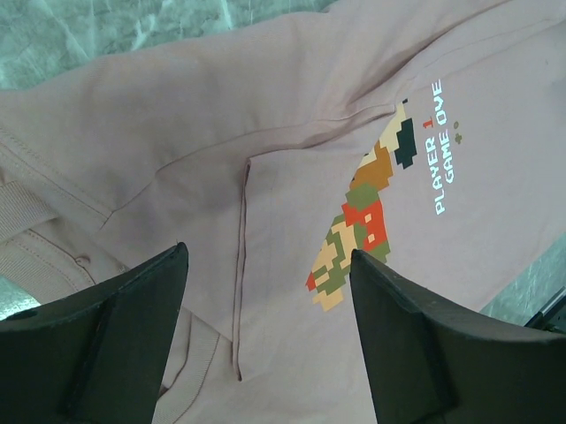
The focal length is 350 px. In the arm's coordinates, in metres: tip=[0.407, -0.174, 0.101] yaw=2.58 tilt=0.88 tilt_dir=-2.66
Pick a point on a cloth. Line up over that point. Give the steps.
Cloth: at (223, 145)
Where the gripper would land: (204, 224)
Gap right in the image ≈ 0.011 m
Gap up in the image ≈ 0.050 m
Image right, in the arm's axes = (cos(yaw), sin(yaw)) = (cos(2.58), sin(2.58)) = (-0.846, 0.533)
Image up, in the arm's axes = (-sin(yaw), cos(yaw)) = (-0.533, -0.846)
Move = gap right * image right + gap up * image up = 0.011 * (-0.846, 0.533) + 0.050 * (-0.533, -0.846) = (-0.036, -0.036) m
New position = tip + move = (0.407, -0.174) + (-0.036, -0.036) = (0.371, -0.210) m
Length of the move = sqrt((-0.036)^2 + (-0.036)^2) = 0.051 m
Lined up before moving (within 0.02 m)? 0.051 >= 0.02, so no
